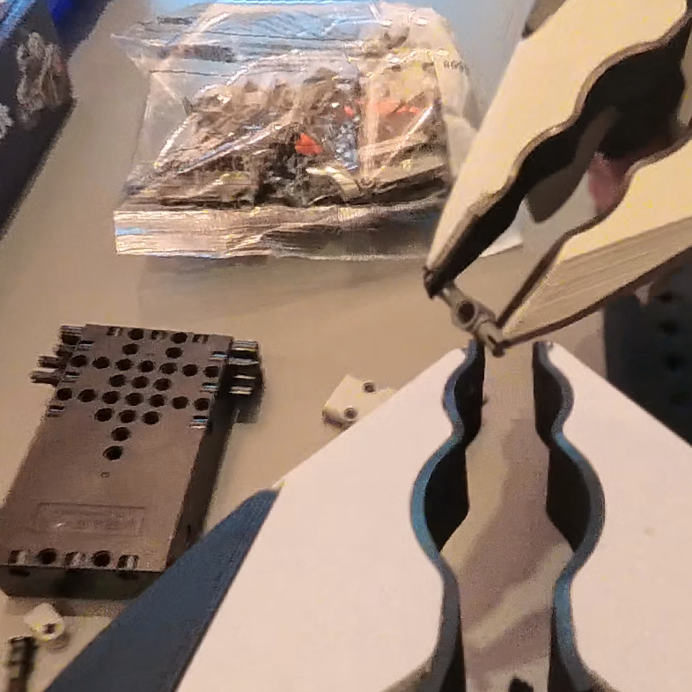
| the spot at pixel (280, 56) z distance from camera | 38.0 cm |
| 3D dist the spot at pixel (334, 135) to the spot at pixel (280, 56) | 4.7 cm |
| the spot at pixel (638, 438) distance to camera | 9.7 cm |
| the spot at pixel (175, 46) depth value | 37.5 cm |
